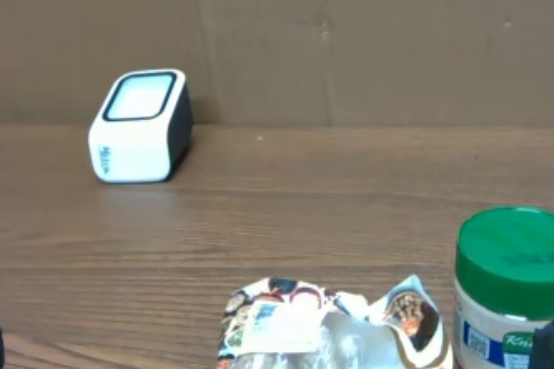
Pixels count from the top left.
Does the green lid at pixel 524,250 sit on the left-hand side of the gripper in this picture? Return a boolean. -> False
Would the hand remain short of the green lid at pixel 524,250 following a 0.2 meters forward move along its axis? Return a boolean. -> False
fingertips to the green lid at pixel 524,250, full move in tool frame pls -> 0.123 meters right, 0.088 meters down and 0.153 meters forward
